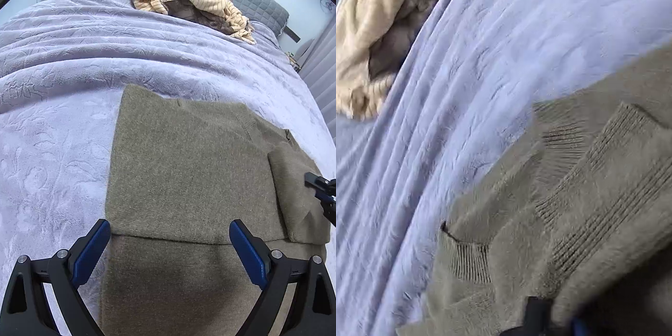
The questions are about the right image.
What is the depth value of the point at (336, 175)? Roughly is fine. 0.70 m.
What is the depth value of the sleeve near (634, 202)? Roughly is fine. 0.10 m.
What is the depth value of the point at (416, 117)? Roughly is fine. 0.44 m.
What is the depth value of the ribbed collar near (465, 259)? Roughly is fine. 0.21 m.
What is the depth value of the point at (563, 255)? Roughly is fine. 0.11 m.
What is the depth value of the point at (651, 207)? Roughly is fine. 0.10 m.
